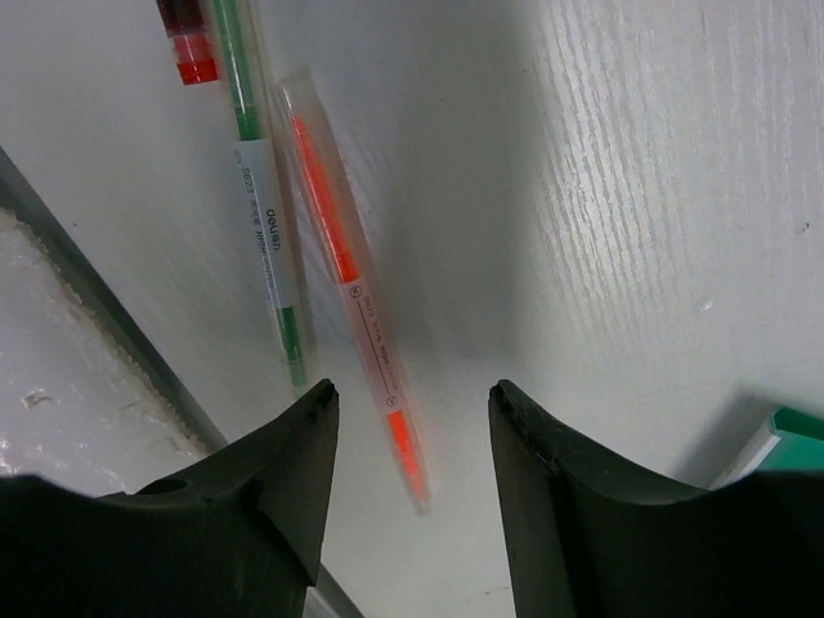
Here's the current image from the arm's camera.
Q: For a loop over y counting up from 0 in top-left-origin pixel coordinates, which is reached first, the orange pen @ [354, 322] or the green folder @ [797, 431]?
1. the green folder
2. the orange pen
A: 2
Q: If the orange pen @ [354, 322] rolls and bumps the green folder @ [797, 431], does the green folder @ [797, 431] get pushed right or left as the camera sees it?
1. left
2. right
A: 2
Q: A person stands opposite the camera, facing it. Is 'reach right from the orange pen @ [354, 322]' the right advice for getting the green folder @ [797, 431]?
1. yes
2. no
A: 2
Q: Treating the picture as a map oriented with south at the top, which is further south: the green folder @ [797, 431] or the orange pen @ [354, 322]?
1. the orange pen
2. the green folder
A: 1
